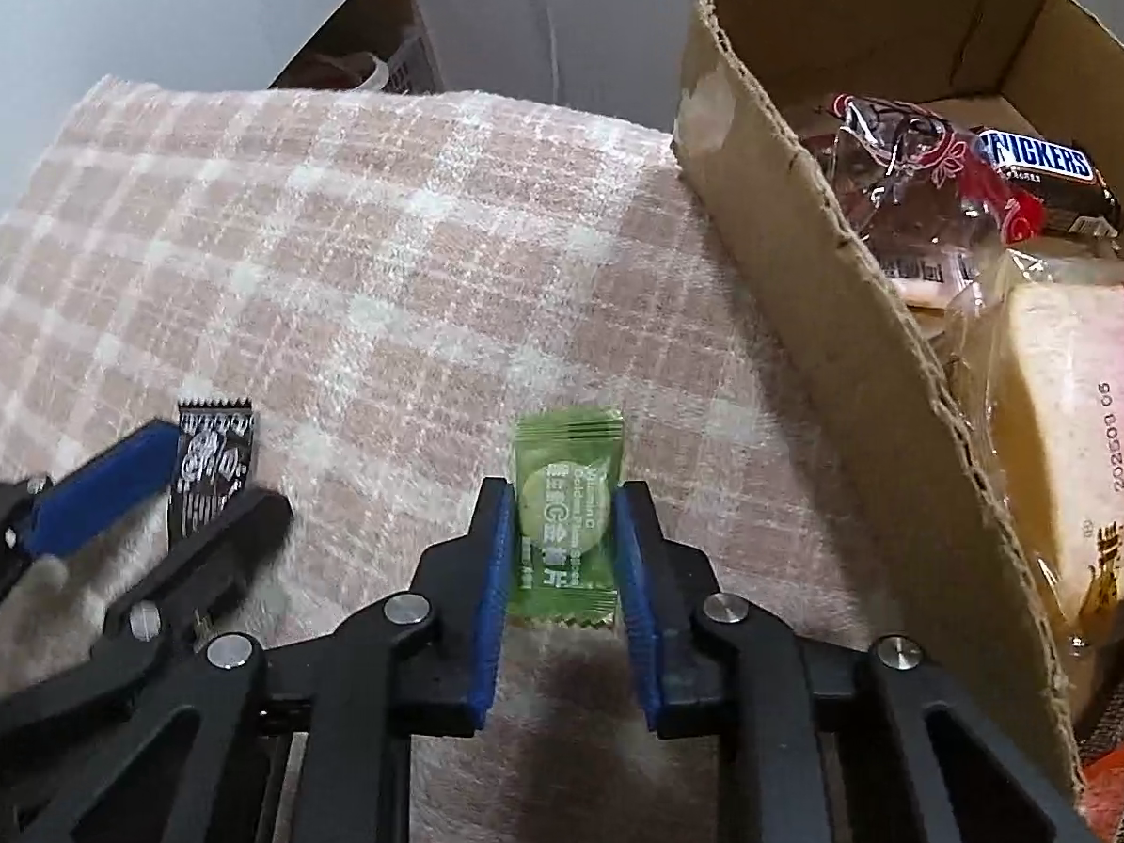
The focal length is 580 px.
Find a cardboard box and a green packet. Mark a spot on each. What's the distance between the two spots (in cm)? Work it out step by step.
Cardboard box: pixel (989, 39), depth ~ 12.6 cm
Green packet: pixel (565, 455), depth ~ 12.1 cm
Offset across the image ~ 18.1 cm
Depth offset = 12.6 - 12.1 = 0.5 cm
Total distance = sqrt(offset across the image**2 + depth offset**2) = sqrt(18.1**2 + 0.5**2) = 18.1 cm
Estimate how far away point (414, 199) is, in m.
0.155
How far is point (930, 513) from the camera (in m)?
0.084
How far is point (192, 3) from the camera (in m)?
0.274
